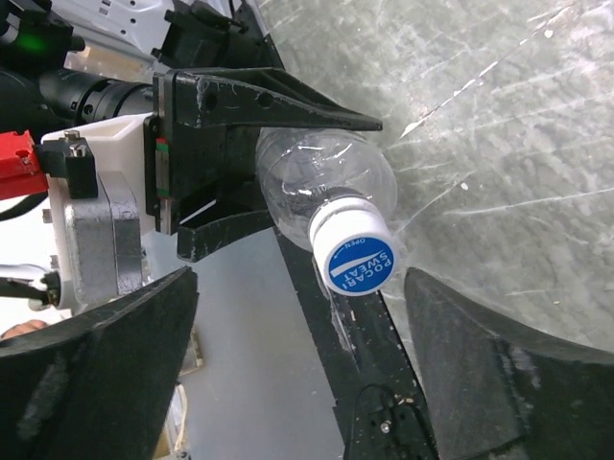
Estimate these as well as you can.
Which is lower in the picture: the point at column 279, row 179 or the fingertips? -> the fingertips
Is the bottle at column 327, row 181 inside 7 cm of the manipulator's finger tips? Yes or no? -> yes
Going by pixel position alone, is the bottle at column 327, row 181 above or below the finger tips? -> above
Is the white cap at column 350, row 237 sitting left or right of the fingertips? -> right
